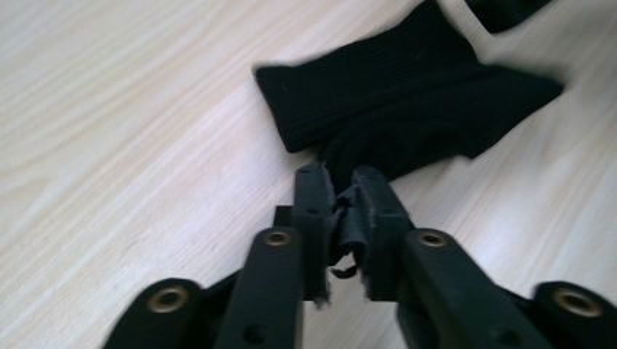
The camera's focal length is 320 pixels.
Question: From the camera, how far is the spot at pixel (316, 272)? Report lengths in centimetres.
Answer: 8.1 centimetres

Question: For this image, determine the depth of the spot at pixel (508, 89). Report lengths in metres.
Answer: 0.150 metres

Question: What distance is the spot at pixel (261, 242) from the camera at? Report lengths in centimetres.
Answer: 7.0 centimetres

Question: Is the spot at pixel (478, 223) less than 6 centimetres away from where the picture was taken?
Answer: No

